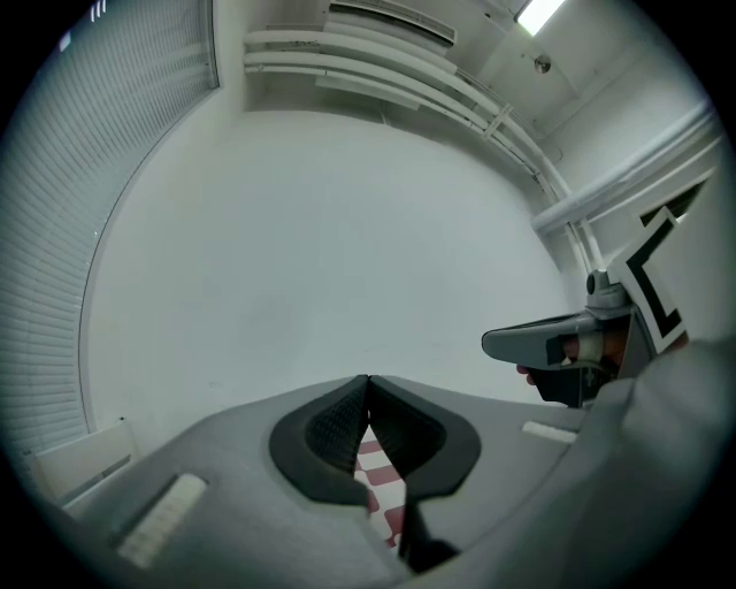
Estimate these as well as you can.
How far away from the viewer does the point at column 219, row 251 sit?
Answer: Around 51.3 centimetres.
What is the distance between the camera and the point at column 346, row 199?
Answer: Approximately 71.8 centimetres.
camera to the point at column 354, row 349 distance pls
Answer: Its depth is about 57.5 centimetres.
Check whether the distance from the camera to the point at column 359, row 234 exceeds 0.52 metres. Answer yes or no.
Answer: Yes
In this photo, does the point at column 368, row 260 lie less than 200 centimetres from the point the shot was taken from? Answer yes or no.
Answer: Yes
